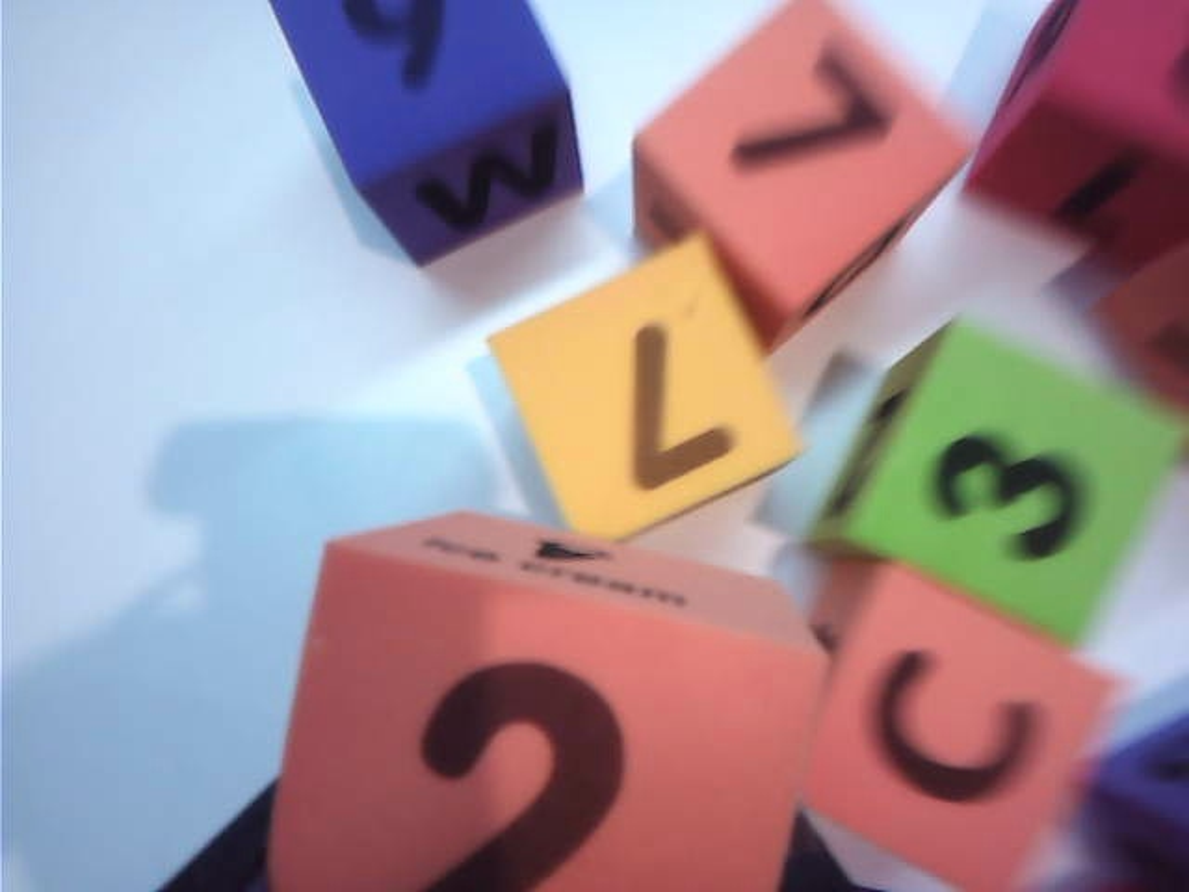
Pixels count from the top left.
How wide does the hand have to open to take the yellow block at pixel (645, 394), in centimetres? Digits only.
Answer: 5.0
What depth does the camera see the purple block at pixel (439, 93) at, in centimetres? Digits only.
Answer: 17.8
How far apart are the lime-green cube at pixel (1000, 472) and the purple block at pixel (439, 93) in real space, point to point, in centimetres? Digits only.
Answer: 13.8
Depth to the yellow block at pixel (645, 394), please. [centimetres] Digits only.
Answer: 17.1
How far away does the lime-green cube sit from the point where this was shot, in centimetres? Digits only.
Answer: 16.7
